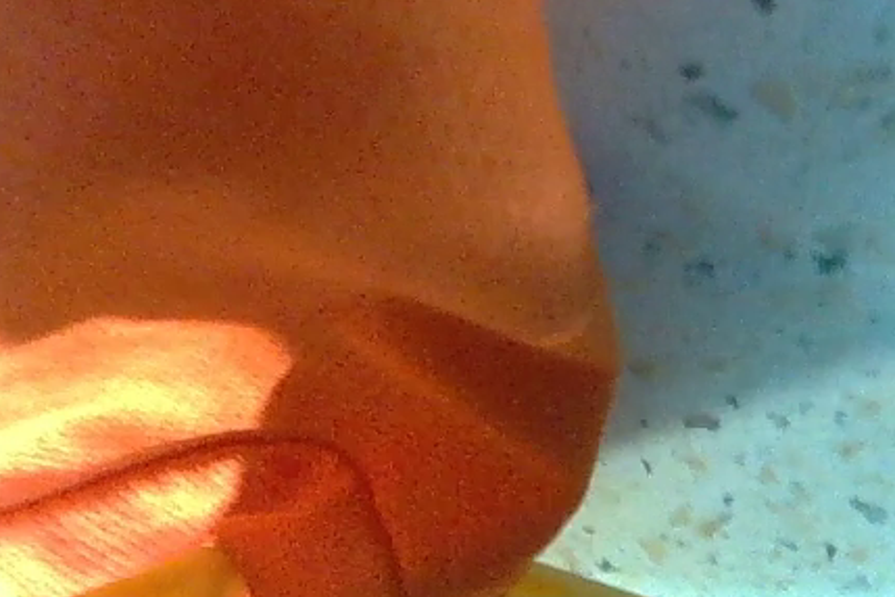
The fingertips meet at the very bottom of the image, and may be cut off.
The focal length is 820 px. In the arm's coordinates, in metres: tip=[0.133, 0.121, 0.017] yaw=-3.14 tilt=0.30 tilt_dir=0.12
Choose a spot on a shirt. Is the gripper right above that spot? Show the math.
Shirt: pixel (186, 46)
Spot straight below the gripper: (347, 589)
Error right in the image ≈ -0.016 m
Error up in the image ≈ 0.059 m
Image right, in the arm's axes = (cos(yaw), sin(yaw)) = (cos(-3.14), sin(-3.14)) = (-1.000, -0.002)
Image up, in the arm's axes = (-sin(yaw), cos(yaw)) = (0.002, -1.000)
Move = error right · image right + error up · image up = -0.016 · (-1.000, -0.002) + 0.059 · (0.002, -1.000) = (0.016, -0.059) m
Target = tip + move = (0.133, 0.121) + (0.016, -0.059) = (0.149, 0.062) m
Distance to move = √(0.016² + (-0.059)²) = 0.061 m
Lined up (within 0.02 m)? 0.061 ≥ 0.02, so no
